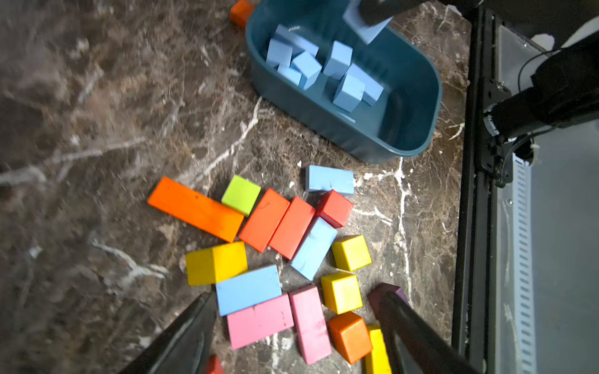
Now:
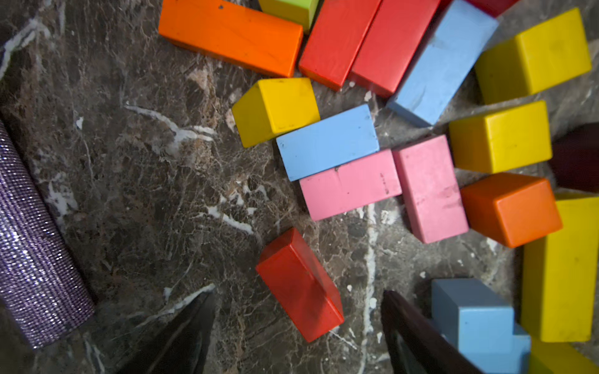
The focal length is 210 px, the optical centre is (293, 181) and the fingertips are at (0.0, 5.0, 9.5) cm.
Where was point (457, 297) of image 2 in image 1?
out of view
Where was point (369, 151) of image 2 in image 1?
[275, 295]
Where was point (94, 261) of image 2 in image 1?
out of view
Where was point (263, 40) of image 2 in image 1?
[219, 219]
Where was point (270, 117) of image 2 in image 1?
[216, 271]
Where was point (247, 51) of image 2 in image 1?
[207, 223]
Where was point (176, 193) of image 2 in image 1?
[113, 323]
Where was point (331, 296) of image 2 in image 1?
out of view
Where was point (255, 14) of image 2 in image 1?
[217, 204]
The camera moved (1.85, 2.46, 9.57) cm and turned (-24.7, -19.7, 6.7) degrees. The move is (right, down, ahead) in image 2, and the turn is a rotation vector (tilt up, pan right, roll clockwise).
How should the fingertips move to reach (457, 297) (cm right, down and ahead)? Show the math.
Match in image 1: out of view, so can't triangulate
Estimated depth ≈ 13.2 cm
Right of the camera ≈ 10.3 cm
Down from the camera ≈ 6.8 cm
Offset = (right, down, depth) - fingertips = (10.3, 6.8, 13.2) - (0.0, 5.0, 9.5) = (10.3, 1.8, 3.7) cm
Would the fingertips close on that exact spot? no
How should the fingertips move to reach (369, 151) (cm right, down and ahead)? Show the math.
Match in image 1: (275, 295)
Lens distortion: small, but non-square pixels can throw off triangulation
Estimated depth ≈ 13.0 cm
Right of the camera ≈ 4.7 cm
Down from the camera ≈ -1.7 cm
Offset = (right, down, depth) - fingertips = (4.7, -1.7, 13.0) - (0.0, 5.0, 9.5) = (4.7, -6.7, 3.5) cm
Would the fingertips close on that exact spot? no
